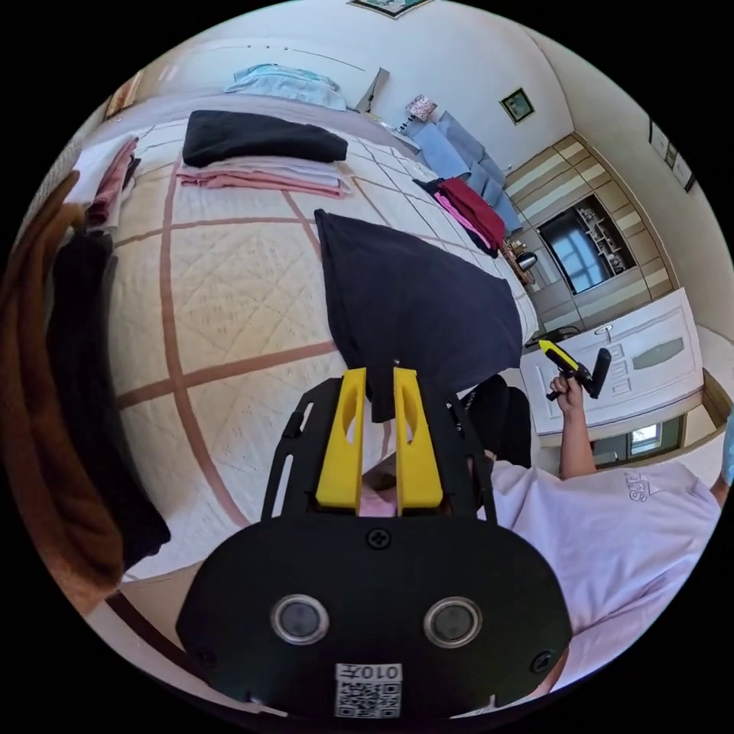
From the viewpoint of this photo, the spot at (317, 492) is 2.5 inches away.
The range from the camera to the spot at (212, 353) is 5.8 inches.
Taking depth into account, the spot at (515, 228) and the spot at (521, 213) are 19.1 inches apart.
